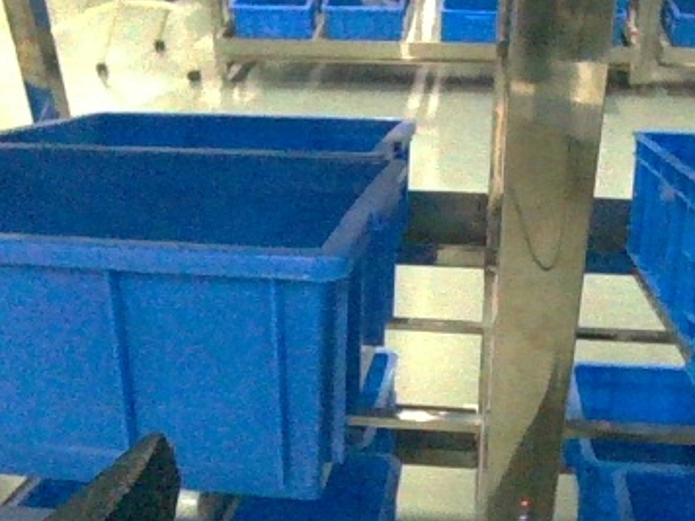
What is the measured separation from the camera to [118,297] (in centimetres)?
48.8

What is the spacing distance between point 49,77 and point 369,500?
720mm

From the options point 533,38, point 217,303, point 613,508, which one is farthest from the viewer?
point 613,508

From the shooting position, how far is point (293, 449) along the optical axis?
1.666 ft

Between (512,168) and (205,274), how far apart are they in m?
0.212

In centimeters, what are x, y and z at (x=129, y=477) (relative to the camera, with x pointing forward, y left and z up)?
(9.1, 2.4, -2.4)

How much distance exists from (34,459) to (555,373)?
363mm

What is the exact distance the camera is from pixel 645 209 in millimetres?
949

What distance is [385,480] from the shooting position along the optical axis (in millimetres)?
968

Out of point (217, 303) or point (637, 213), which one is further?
point (637, 213)

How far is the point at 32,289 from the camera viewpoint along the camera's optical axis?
1.635 ft

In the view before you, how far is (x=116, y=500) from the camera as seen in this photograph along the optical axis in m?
0.087

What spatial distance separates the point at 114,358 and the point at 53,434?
0.258 ft

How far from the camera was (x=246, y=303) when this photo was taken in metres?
0.473

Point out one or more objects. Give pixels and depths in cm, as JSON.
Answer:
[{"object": "dark-blue crate", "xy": [94, 289], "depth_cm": 48.8}]

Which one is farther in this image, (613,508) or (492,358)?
(613,508)

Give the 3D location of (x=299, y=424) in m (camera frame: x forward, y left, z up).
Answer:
(0.501, 0.029, -0.104)

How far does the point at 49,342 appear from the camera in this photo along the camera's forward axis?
0.510 metres
